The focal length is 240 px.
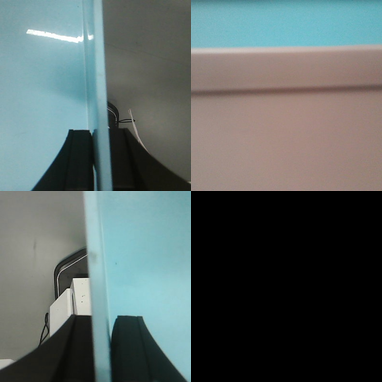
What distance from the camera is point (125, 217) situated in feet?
0.559

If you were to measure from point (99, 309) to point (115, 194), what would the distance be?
0.105 meters

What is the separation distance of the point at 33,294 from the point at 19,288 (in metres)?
0.065

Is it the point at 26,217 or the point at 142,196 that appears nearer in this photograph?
the point at 142,196

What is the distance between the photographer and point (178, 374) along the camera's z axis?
0.076 meters

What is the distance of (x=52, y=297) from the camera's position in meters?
1.095

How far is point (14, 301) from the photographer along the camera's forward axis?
3.429 feet

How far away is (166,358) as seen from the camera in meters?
0.085

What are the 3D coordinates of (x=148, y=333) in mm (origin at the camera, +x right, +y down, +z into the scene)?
(23, 20, 101)

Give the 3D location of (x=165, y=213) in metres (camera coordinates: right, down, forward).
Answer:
(0.051, -0.053, 0.171)

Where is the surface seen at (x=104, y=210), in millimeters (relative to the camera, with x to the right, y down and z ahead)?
(6, -55, 171)

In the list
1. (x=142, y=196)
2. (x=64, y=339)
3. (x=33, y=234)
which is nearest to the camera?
(x=64, y=339)

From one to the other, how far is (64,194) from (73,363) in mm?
1083

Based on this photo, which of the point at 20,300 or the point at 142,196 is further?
the point at 20,300

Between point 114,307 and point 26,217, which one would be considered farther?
point 26,217

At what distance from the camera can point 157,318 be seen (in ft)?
0.572

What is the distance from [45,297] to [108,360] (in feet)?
3.351

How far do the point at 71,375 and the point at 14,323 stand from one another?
1029 millimetres

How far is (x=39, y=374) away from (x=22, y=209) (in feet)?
3.328

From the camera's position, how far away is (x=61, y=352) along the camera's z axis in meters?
0.083

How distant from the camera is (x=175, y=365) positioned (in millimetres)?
176

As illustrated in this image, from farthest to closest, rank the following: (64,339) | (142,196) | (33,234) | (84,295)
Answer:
(33,234) → (84,295) → (142,196) → (64,339)

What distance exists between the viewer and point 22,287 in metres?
1.027
